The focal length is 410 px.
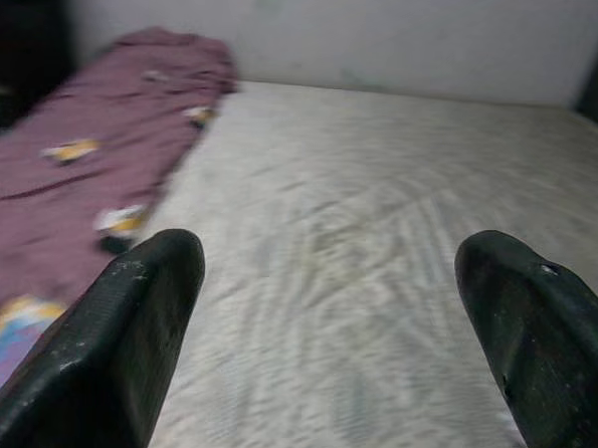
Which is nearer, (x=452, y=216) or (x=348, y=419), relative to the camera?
(x=348, y=419)

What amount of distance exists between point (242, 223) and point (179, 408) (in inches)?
14.52

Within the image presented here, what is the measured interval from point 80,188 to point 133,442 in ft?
2.712

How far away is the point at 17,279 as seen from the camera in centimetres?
56.0

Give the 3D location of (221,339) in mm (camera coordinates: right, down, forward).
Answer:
(-103, 155, 548)

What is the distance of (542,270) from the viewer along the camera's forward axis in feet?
0.239

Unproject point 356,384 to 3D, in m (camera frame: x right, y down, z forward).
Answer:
(0.071, 0.200, 0.504)

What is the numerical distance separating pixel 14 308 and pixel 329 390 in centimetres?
40.6

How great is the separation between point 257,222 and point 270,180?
162 mm

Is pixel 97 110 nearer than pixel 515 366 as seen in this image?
No

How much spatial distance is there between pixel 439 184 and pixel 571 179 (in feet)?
1.247

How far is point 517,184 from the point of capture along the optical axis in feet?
3.215

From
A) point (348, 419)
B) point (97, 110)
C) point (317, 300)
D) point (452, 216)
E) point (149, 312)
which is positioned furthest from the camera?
point (97, 110)

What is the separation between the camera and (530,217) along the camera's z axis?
0.861 m

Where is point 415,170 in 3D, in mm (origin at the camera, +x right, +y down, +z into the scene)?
(285, -130, 997)

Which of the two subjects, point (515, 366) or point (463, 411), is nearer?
point (515, 366)

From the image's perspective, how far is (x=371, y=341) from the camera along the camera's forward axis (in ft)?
1.837

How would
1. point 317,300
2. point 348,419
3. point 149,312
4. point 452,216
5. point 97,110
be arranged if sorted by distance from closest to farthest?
point 149,312, point 348,419, point 317,300, point 452,216, point 97,110

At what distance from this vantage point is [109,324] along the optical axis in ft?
0.203

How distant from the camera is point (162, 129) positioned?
3.353 feet

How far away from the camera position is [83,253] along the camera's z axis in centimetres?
63.5

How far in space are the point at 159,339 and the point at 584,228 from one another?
987 millimetres

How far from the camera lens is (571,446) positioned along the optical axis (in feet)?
0.205
